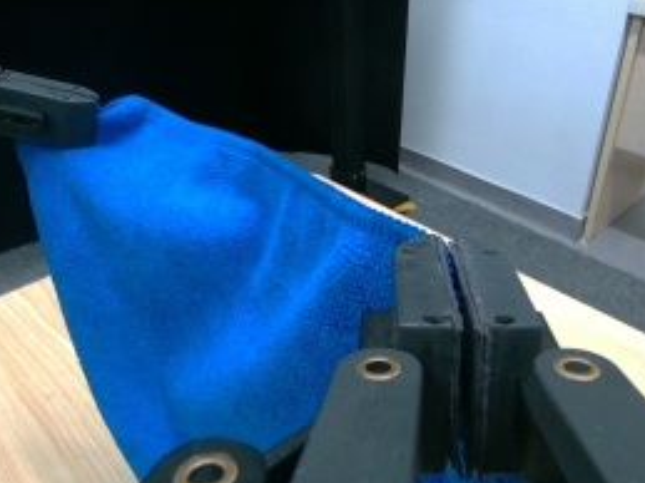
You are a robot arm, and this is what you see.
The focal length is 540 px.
camera depth of the spot at pixel column 621, row 128: 1.40 m
estimated 3D distance, the spot at pixel column 148, row 200 to the spot at pixel column 148, row 250: 0.02 m
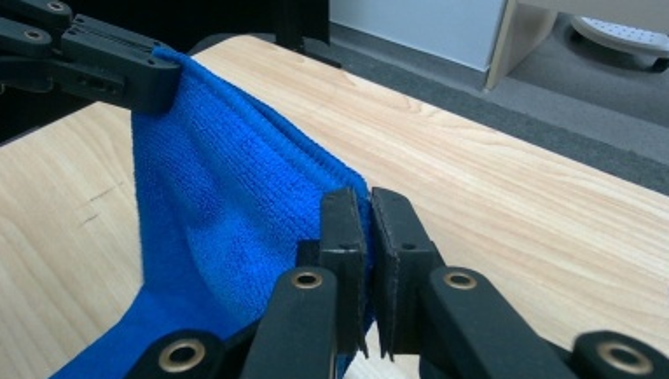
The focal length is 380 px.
camera depth of the spot at pixel column 367, row 28: 1.65 m
estimated 3D distance, the spot at pixel column 334, row 245 to the spot at pixel column 367, row 28: 1.73 m
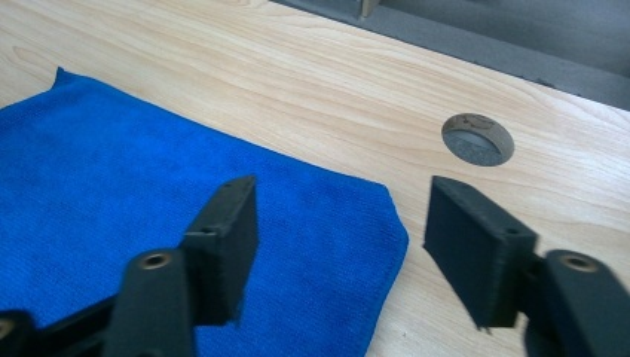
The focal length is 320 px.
camera depth of the spot at pixel column 134, row 195: 0.20 m
estimated 3D distance, the spot at pixel column 339, row 226 to the spot at pixel column 134, row 195: 0.13 m
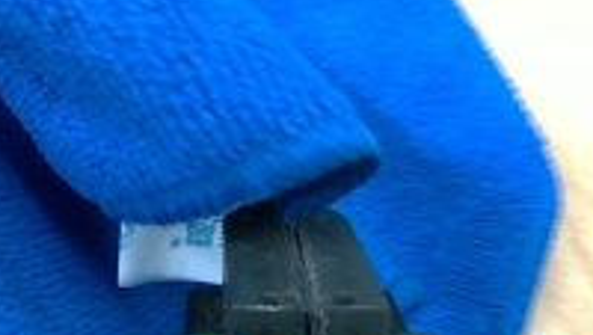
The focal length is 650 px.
camera depth of the spot at pixel column 449, row 120: 0.14 m
estimated 3D distance, the spot at pixel column 339, row 37 to the spot at pixel column 312, row 125: 0.09 m
